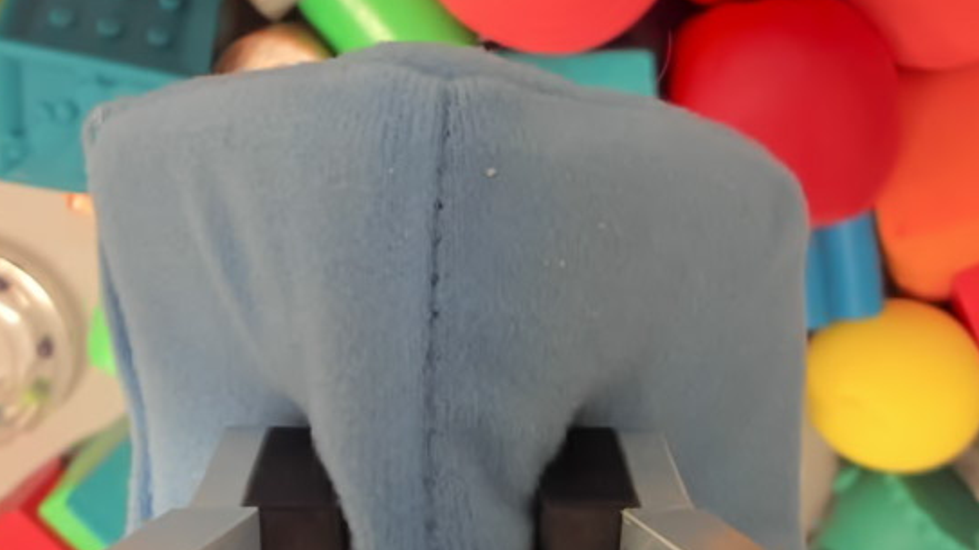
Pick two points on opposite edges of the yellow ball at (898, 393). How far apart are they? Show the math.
Physical span: about 6.0 cm
Edge pixels: (898, 300), (898, 471)
Apparent span = 471 - 300 = 171 px
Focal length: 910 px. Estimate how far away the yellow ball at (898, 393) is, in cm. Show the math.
Distance from the camera = focal length * physical span / apparent span = 910 * 6.0 / 171 = 31.9 cm
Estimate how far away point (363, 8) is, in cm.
28.1
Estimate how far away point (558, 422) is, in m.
0.107
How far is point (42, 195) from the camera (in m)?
0.341
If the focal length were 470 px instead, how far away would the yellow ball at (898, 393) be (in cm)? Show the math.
Distance from the camera = focal length * physical span / apparent span = 470 * 6.0 / 171 = 16.5 cm
